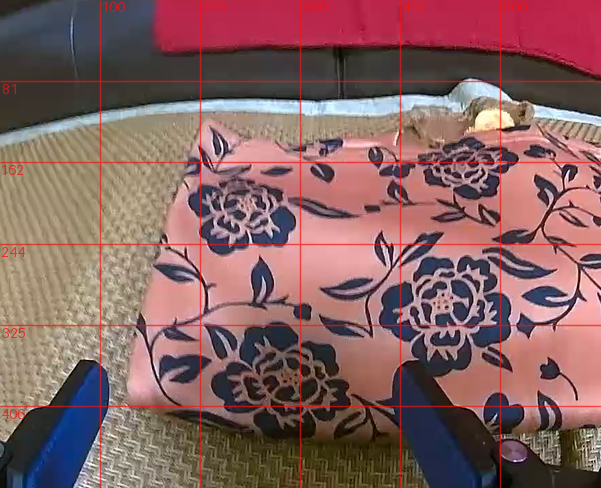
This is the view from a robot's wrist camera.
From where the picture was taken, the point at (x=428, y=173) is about 31.0 cm away.
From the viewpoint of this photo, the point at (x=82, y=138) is 43.3 cm away.
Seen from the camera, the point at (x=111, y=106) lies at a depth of 51.3 cm.
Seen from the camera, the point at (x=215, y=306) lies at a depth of 25.0 cm.
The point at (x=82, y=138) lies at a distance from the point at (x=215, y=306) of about 31.5 cm.
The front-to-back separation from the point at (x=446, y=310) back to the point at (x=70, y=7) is 21.2 cm.
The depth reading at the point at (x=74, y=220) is 33.3 cm.
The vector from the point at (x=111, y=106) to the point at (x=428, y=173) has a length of 42.7 cm.
